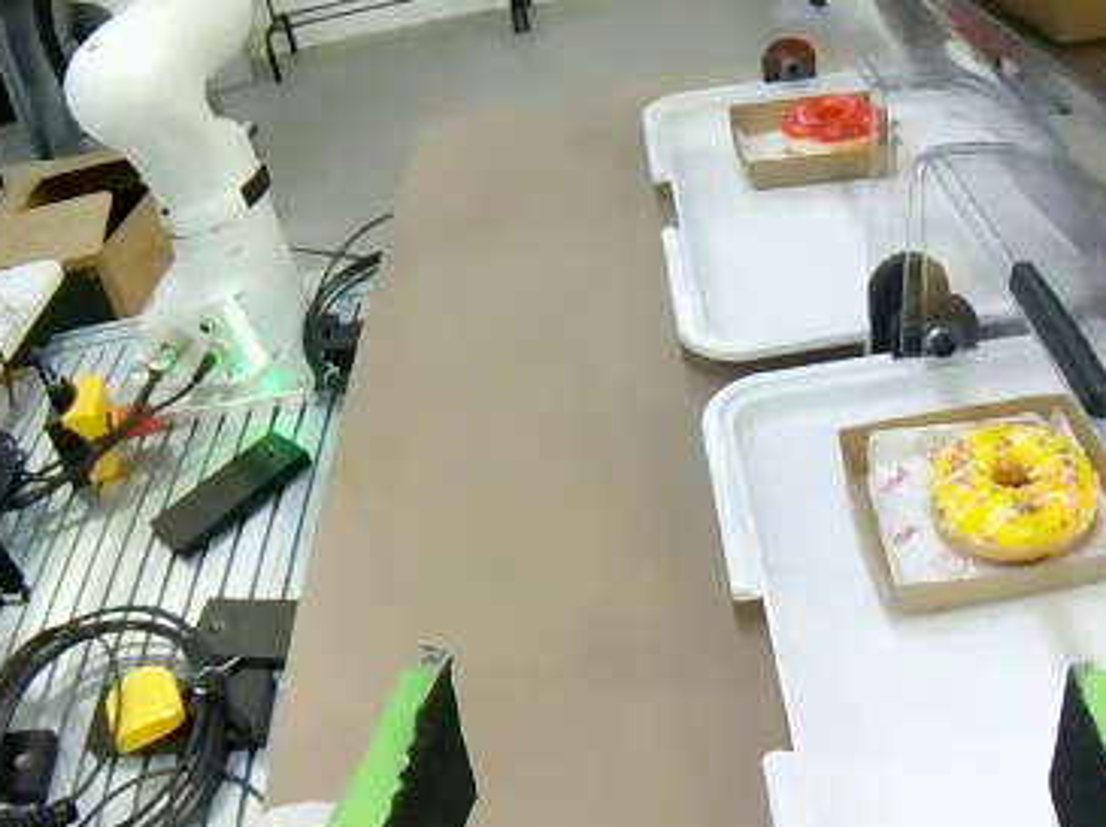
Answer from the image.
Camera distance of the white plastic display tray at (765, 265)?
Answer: It's 838 millimetres away.
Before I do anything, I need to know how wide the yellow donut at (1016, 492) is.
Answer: Maybe 92 millimetres.
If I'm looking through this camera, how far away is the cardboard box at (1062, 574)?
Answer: 547 millimetres or so.
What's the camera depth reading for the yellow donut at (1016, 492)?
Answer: It's 575 millimetres away.
